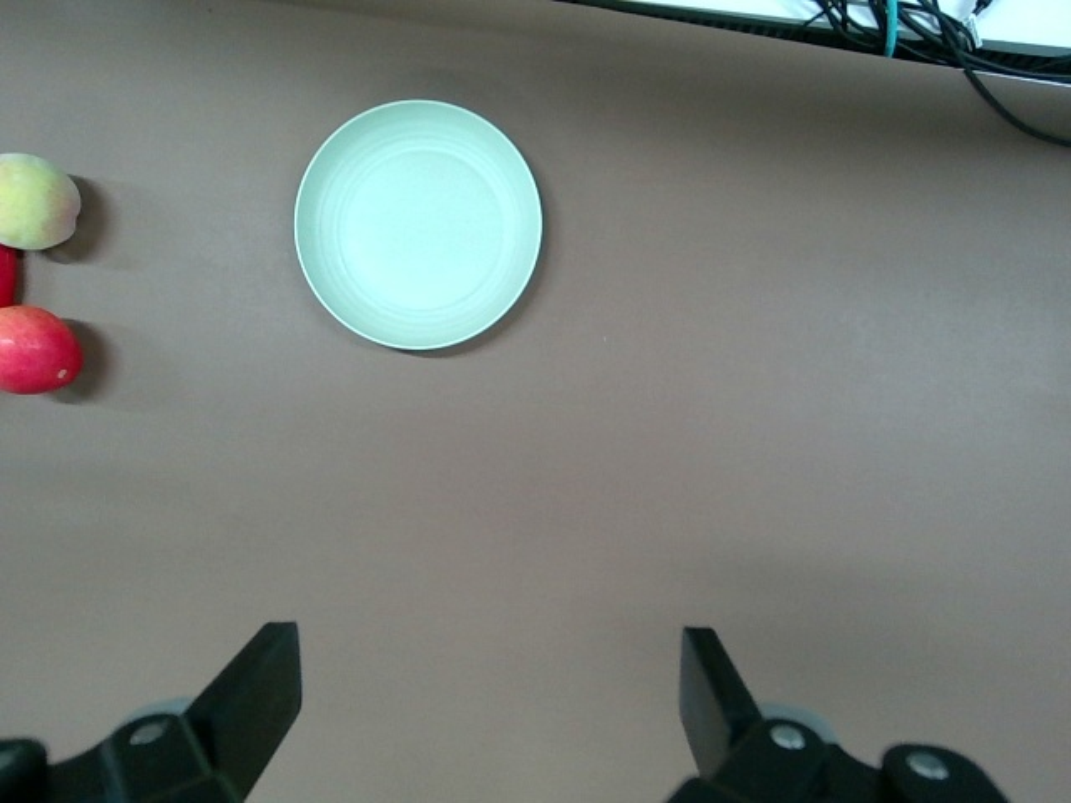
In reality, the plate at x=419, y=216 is 22.8 cm wide.
